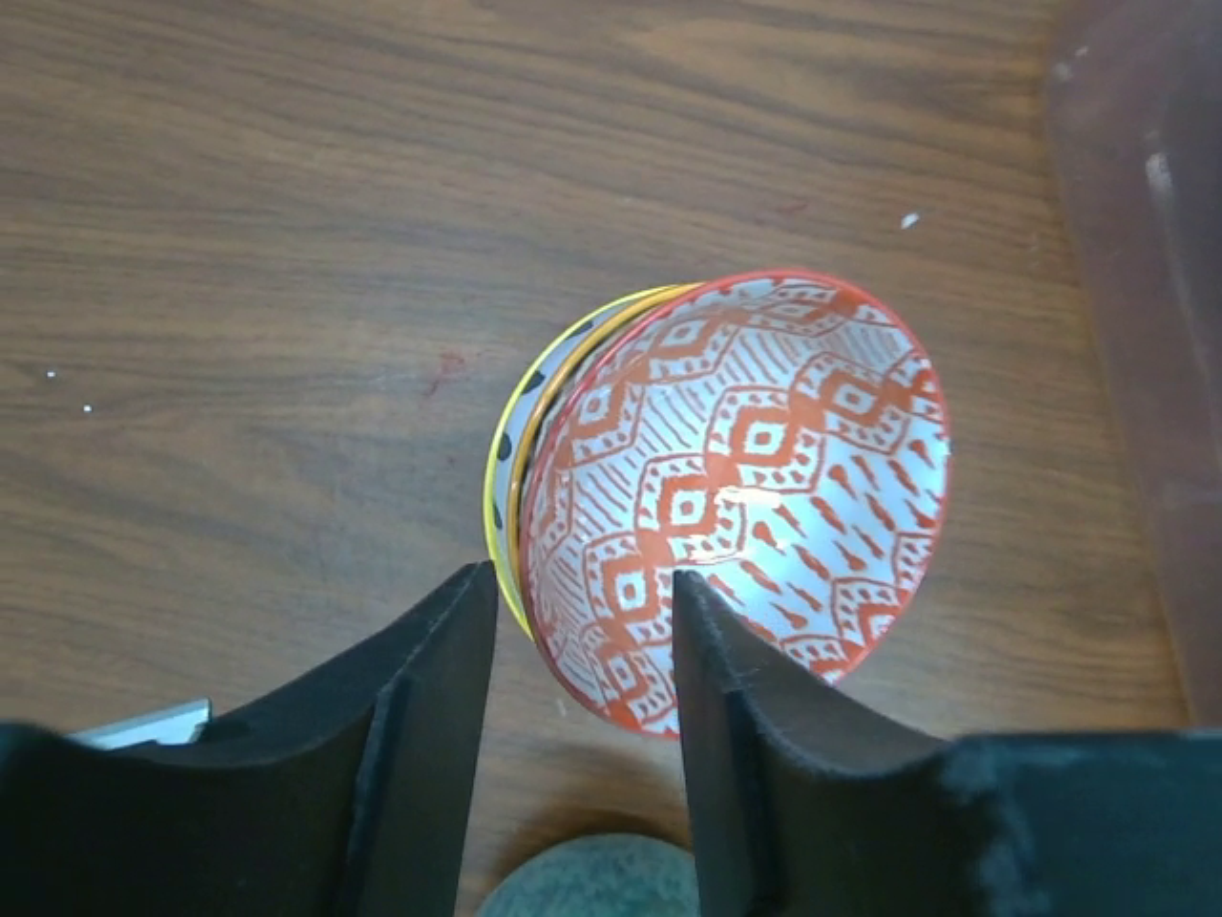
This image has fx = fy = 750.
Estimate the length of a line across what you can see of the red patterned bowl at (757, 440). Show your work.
Actual span ~ 11.3 cm
Edge pixels: (522, 568), (948, 421)
Apparent span = sqrt((948 - 522)**2 + (568 - 421)**2) = 451 px
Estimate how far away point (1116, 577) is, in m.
0.27
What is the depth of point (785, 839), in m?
0.05
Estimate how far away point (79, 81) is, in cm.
25.8
